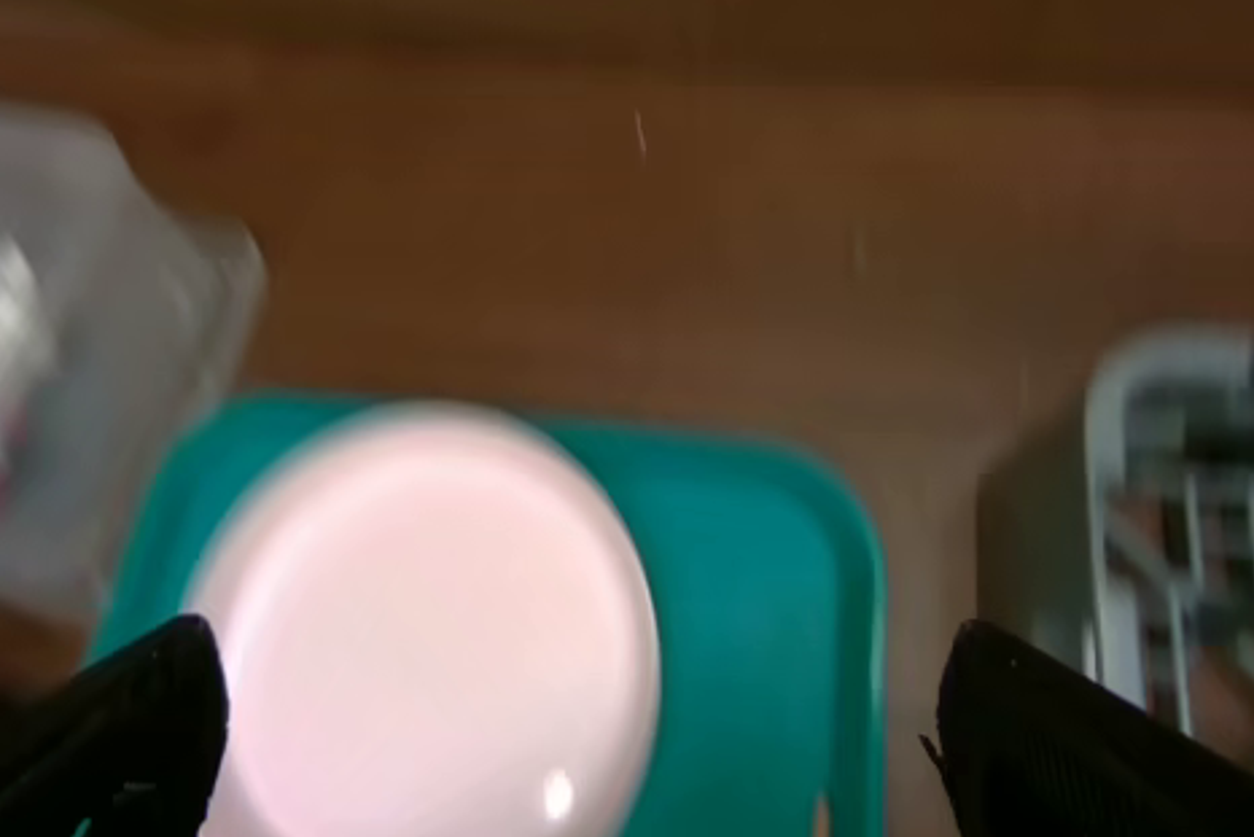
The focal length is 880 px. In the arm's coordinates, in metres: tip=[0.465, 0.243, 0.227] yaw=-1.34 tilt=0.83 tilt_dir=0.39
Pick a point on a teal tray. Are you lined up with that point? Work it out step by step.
Teal tray: at (752, 531)
Going straight down, the gripper lands at: (694, 695)
Error right in the picture ≈ 0.024 m
Error up in the picture ≈ 0.057 m
Picture right, in the arm's axes = (cos(yaw), sin(yaw)) = (cos(-1.34), sin(-1.34)) = (0.229, -0.973)
Picture up, in the arm's axes = (-sin(yaw), cos(yaw)) = (0.973, 0.229)
Move = error right × picture right + error up × picture up = 0.024 × (0.229, -0.973) + 0.057 × (0.973, 0.229) = (0.061, -0.010) m
Target = tip + move = (0.465, 0.243) + (0.061, -0.010) = (0.526, 0.233) m
Distance to move = √(0.061² + (-0.010)²) = 0.062 m
Lined up (within 0.02 m)? 0.062 ≥ 0.02, so no
